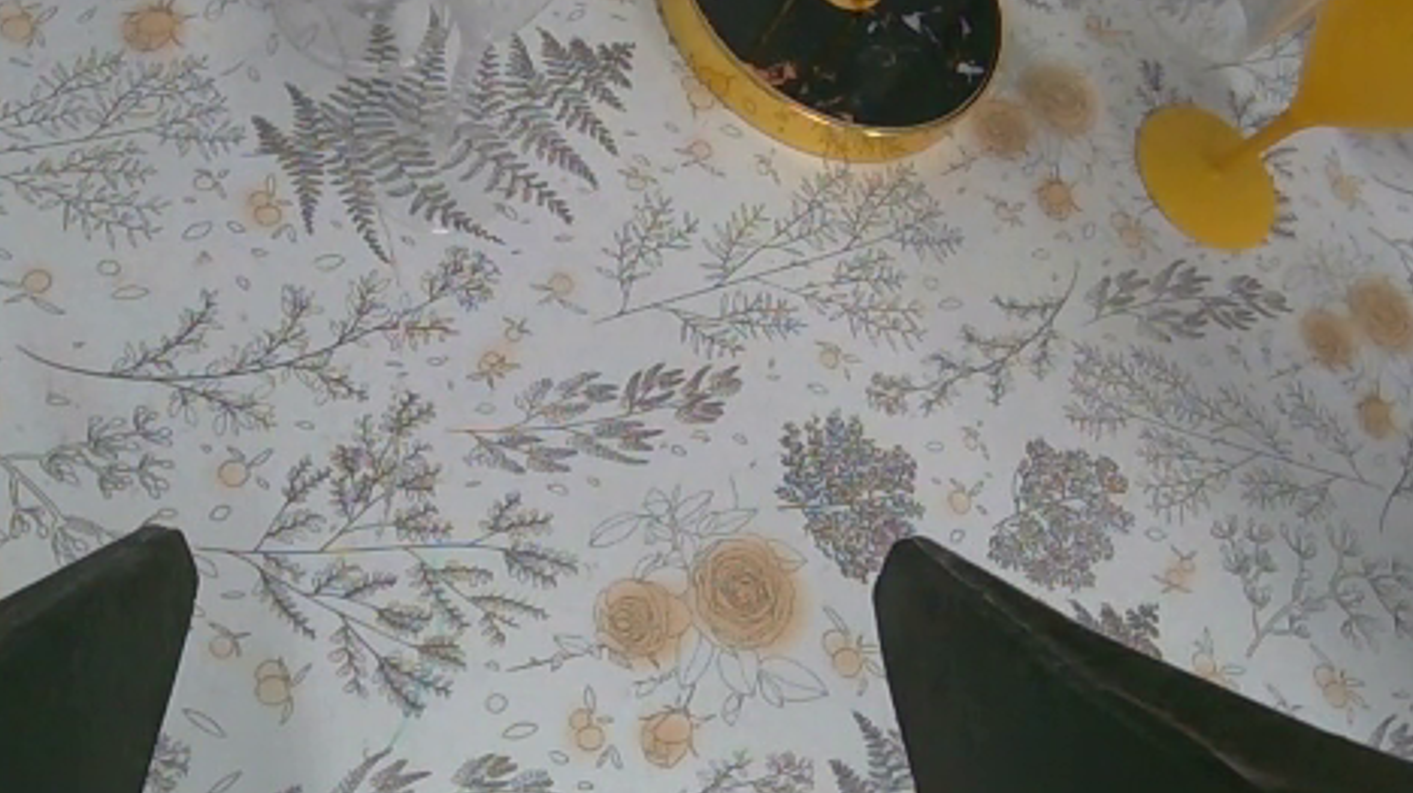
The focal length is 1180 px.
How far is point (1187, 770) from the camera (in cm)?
7.9
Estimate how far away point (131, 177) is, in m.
0.399
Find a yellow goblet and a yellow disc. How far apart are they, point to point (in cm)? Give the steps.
Yellow goblet: pixel (1411, 1), depth ≈ 40.8 cm
Yellow disc: pixel (1217, 198), depth ≈ 53.2 cm
Gap across the image ≈ 4.7 cm
Depth gap = 53.2 − 40.8 = 12.4 cm
Straight-line distance = √(gap across the image² + depth gap²) = √(4.7² + 12.4²) = 13.3 cm
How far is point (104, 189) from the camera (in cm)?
39.5
